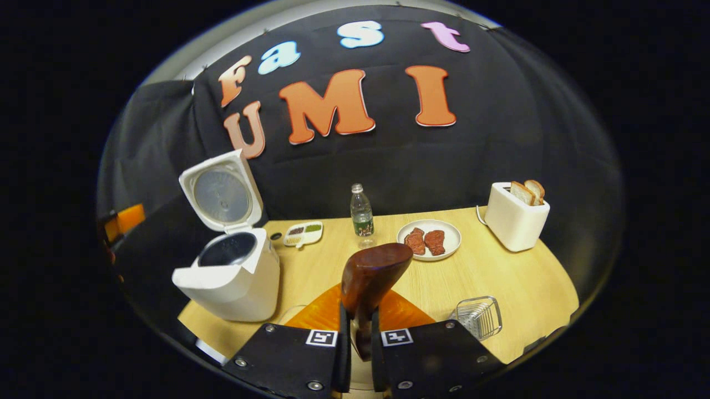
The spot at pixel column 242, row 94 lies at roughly 0.551 m from the camera.
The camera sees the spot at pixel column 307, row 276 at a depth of 0.434 m.
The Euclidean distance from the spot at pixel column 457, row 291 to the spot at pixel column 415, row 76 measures 0.739 m.
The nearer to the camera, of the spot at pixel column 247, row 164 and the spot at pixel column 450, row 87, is the spot at pixel column 247, row 164.
